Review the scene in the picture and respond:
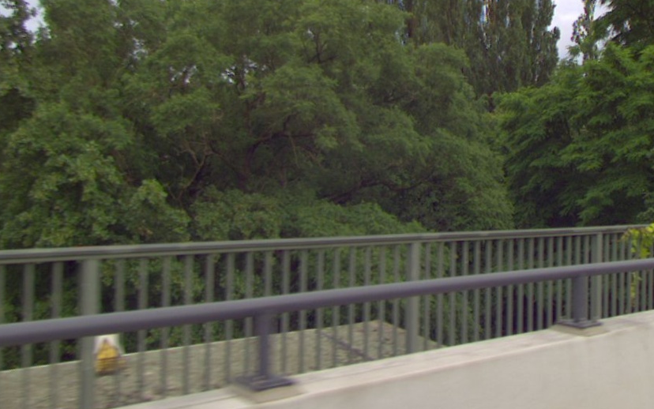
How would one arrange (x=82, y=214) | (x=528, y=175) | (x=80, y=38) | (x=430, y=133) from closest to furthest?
1. (x=82, y=214)
2. (x=80, y=38)
3. (x=430, y=133)
4. (x=528, y=175)

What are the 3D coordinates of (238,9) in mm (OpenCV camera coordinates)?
(-1979, -4259, 17673)

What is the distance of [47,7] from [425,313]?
1048cm

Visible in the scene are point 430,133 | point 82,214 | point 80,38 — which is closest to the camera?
point 82,214

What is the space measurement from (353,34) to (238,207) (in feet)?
14.5

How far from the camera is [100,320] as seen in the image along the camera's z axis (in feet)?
51.7

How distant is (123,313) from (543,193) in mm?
19161

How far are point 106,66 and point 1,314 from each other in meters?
5.66

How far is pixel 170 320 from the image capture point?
15.3 metres

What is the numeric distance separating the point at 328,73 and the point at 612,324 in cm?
1614

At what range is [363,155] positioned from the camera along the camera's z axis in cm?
2084

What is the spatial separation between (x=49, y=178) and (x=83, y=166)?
2.43 feet

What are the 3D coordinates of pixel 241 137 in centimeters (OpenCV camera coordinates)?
(-221, -166, 2038)

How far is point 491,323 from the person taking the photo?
105 feet

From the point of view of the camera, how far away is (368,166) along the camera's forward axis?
2059cm

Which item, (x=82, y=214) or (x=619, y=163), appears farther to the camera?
(x=619, y=163)

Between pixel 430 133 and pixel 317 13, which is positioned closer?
pixel 317 13

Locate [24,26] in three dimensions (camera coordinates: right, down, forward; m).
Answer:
(-6.72, -3.83, 17.67)

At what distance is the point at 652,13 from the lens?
29722mm

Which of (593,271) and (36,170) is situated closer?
(593,271)

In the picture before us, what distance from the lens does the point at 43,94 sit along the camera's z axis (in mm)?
17025

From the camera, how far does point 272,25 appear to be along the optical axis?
2007cm

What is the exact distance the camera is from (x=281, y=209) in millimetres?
17200
